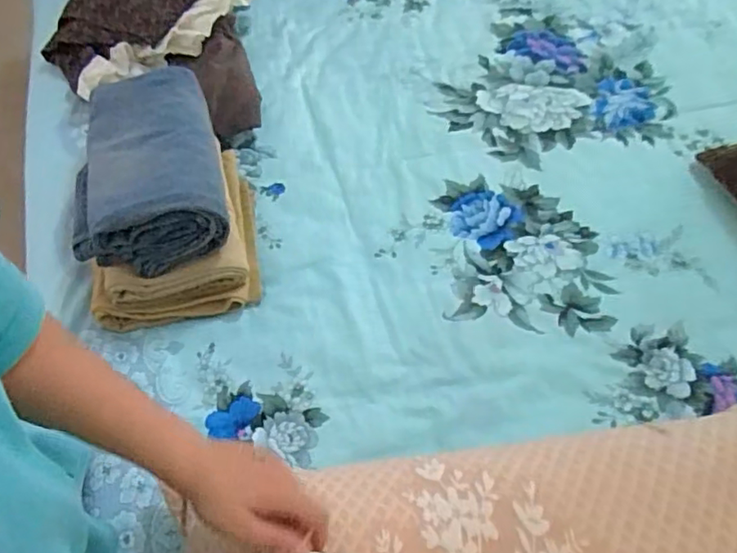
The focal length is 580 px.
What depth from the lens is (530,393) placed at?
78.6 cm

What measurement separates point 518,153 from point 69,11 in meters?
0.82

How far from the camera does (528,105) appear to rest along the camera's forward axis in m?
1.08

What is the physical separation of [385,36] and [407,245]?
0.49m

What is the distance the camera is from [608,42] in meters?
1.19

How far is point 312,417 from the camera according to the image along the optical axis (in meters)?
0.73

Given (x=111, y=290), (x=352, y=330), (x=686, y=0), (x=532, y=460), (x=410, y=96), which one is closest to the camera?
(x=532, y=460)

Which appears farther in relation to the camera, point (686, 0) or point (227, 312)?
point (686, 0)

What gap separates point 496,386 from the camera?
0.79 metres

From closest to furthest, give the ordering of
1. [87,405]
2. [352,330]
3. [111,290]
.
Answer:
[87,405]
[111,290]
[352,330]

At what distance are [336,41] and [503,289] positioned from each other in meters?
0.60

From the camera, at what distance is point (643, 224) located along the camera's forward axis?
3.104 feet

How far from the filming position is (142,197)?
661 millimetres

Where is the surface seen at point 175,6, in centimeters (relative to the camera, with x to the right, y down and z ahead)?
(-33.8, -47.3, 96.6)

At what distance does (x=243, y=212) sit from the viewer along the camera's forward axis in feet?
2.83

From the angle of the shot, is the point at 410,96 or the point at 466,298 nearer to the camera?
the point at 466,298

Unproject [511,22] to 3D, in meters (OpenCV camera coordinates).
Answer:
(0.277, -0.511, 1.219)

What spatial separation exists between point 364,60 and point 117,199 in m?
0.61

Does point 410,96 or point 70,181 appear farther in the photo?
point 410,96

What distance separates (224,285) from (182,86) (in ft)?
0.94

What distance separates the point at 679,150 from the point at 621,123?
0.10m

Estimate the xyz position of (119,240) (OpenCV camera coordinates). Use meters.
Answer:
(-0.302, -0.043, 0.665)

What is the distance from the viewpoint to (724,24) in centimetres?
120.5
